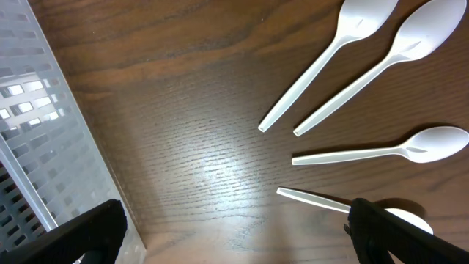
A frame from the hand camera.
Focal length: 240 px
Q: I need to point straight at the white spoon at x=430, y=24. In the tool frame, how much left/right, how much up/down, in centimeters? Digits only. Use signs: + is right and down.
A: [15.7, -7.0]
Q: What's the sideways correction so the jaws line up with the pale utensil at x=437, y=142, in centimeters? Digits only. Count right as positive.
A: 19.4
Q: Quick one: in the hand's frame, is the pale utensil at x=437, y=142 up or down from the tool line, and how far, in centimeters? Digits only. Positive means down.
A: 3.2
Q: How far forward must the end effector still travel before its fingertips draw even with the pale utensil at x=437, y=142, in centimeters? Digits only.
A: 12.9
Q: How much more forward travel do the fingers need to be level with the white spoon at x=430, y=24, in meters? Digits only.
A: 0.136
